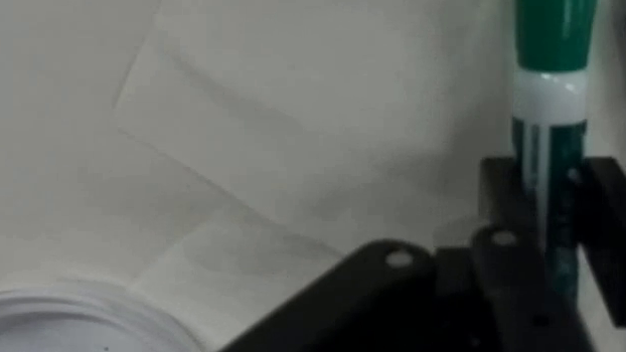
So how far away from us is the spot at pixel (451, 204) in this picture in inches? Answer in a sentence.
It's 7.6 inches away.
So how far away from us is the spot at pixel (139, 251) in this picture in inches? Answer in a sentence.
It's 8.5 inches away.
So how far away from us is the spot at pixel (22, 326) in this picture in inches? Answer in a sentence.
It's 8.7 inches away.
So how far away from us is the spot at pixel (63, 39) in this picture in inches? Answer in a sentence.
It's 7.7 inches away.
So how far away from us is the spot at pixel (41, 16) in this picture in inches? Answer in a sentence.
It's 7.7 inches away.
